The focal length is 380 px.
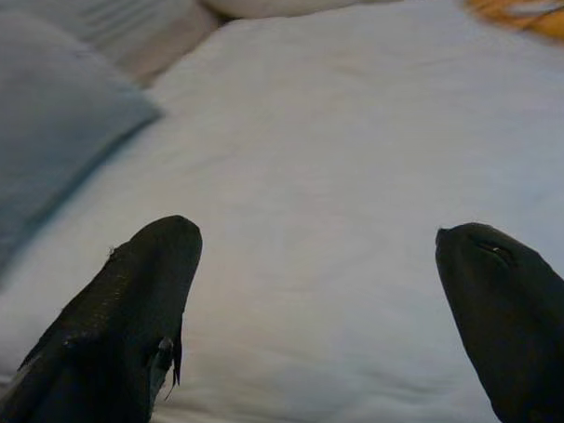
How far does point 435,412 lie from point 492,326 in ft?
0.894

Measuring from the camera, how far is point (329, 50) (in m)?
0.878

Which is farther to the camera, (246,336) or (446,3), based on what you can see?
(446,3)

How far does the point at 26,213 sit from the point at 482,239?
1.647 ft

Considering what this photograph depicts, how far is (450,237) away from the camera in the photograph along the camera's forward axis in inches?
3.87

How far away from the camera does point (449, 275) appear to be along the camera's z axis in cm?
9.4

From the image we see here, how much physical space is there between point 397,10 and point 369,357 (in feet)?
3.359

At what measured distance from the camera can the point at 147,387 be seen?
0.071 m

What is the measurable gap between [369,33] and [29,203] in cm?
81.1

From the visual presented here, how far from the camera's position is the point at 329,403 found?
0.318 metres

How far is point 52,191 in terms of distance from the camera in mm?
493

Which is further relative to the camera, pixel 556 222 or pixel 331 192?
pixel 331 192

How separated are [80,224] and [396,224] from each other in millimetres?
376

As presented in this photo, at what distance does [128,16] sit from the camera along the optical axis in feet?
2.984

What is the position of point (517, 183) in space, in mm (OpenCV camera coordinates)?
(263, -31, 424)

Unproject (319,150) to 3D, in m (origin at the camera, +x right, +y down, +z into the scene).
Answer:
(0.053, -0.085, 0.541)

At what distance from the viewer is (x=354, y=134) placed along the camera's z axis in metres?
0.560

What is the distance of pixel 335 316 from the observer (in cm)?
33.9

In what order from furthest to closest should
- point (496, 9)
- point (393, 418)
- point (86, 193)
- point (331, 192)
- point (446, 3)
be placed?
point (446, 3) > point (496, 9) > point (86, 193) > point (331, 192) > point (393, 418)

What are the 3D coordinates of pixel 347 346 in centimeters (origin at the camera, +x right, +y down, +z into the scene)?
(5.6, 11.5, 32.5)

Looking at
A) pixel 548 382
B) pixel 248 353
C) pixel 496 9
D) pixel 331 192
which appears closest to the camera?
pixel 548 382

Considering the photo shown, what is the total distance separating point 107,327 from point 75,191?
544mm

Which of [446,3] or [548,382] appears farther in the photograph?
[446,3]
